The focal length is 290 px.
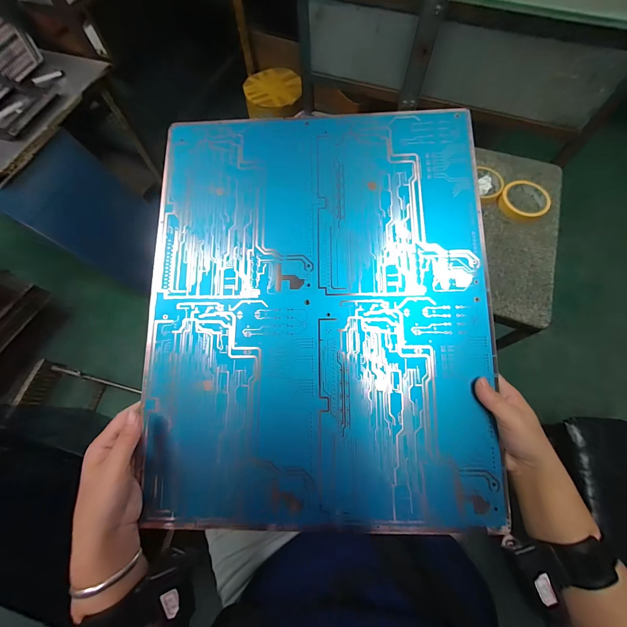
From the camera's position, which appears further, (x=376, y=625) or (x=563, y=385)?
(x=563, y=385)

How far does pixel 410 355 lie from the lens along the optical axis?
336mm

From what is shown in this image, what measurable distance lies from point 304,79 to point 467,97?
14.55 inches

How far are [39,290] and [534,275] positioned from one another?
1.35 m

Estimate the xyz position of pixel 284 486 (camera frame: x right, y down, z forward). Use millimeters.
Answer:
(-32, 192, 321)

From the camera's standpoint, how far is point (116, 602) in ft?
0.88

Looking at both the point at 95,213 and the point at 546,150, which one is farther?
the point at 95,213

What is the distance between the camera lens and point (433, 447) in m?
0.33

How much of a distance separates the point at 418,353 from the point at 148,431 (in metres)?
0.33

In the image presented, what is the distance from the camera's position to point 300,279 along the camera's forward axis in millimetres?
360

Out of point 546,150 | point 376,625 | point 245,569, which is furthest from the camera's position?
point 546,150

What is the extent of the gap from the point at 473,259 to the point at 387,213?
0.12 meters

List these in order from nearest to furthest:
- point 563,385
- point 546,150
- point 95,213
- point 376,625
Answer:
1. point 376,625
2. point 546,150
3. point 563,385
4. point 95,213

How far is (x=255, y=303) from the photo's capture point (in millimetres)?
358

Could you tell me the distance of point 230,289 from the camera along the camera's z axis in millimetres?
363

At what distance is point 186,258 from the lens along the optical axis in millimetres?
374

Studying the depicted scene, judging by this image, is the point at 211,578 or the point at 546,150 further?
the point at 546,150

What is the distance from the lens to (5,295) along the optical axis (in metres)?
0.85

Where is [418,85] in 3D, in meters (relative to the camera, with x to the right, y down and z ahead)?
(0.220, -0.478, 0.607)

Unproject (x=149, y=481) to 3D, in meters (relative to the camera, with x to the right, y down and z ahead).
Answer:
(-0.185, 0.190, 0.327)

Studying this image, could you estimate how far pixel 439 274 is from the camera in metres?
0.35

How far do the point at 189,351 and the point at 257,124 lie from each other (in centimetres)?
32.2

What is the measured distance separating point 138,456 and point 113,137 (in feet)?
4.79
